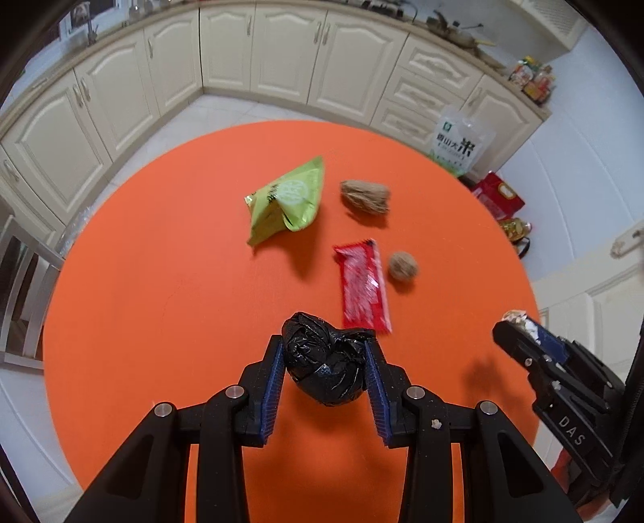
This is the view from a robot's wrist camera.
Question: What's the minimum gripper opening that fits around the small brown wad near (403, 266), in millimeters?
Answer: Around 25 mm across.

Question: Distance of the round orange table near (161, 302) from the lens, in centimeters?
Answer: Around 17.5 cm.

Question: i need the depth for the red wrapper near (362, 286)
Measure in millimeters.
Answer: 203 mm from the camera.

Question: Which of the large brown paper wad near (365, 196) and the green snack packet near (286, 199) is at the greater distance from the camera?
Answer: Looks like the large brown paper wad.

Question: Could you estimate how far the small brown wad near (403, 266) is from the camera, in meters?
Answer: That's 0.200 m.

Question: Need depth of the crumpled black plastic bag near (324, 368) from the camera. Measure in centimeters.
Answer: The depth is 11.3 cm.

